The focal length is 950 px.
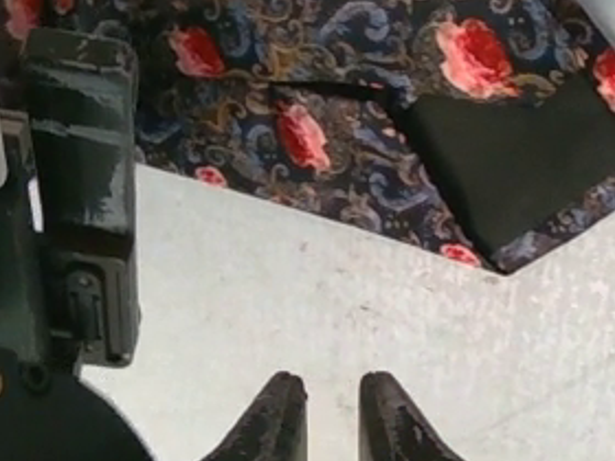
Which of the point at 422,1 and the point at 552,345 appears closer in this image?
the point at 422,1

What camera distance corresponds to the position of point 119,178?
20.6cm

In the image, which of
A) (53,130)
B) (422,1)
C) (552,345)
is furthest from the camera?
(552,345)

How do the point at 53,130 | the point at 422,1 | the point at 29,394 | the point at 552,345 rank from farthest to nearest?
the point at 552,345 → the point at 422,1 → the point at 53,130 → the point at 29,394

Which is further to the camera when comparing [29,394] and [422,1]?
[422,1]

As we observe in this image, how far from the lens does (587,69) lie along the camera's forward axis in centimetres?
21.1

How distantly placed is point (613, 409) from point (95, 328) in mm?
134

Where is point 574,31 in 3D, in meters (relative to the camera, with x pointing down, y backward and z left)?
(-0.044, -0.209, -0.059)

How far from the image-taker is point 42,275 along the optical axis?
22.0 centimetres

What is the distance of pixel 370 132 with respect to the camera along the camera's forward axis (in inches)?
9.61

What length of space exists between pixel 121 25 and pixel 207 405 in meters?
0.136

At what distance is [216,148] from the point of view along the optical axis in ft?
0.917

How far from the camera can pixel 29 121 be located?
0.193 metres

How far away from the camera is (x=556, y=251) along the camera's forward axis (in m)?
0.236

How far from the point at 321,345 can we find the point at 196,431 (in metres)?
0.078

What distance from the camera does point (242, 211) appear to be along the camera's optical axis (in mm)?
293

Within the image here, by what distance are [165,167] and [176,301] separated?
0.173 ft

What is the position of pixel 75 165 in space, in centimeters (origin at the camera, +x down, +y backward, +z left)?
(-1.4, -20.3, 4.9)

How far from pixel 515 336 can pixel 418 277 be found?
0.102 feet

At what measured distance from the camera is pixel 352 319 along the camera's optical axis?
0.927 ft

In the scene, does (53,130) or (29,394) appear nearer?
(29,394)

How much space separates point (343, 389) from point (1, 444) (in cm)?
19.5

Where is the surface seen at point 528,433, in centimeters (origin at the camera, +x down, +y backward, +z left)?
(5.7, -26.0, -6.2)
